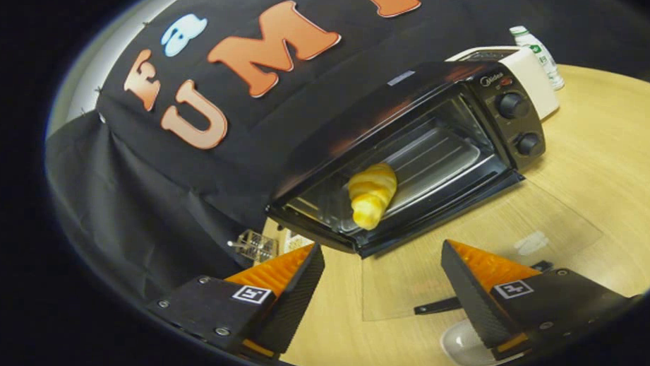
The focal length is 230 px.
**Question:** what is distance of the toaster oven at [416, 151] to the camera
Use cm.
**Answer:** It's 37.1 centimetres away.

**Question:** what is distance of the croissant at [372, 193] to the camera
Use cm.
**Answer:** It's 32.4 centimetres away.

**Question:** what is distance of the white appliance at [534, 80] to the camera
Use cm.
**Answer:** It's 20.5 centimetres away.

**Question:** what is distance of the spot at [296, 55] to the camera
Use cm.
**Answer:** It's 62.8 centimetres away.

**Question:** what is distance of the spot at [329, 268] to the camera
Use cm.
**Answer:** It's 43.0 centimetres away.

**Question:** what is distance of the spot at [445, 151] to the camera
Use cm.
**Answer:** It's 31.3 centimetres away.

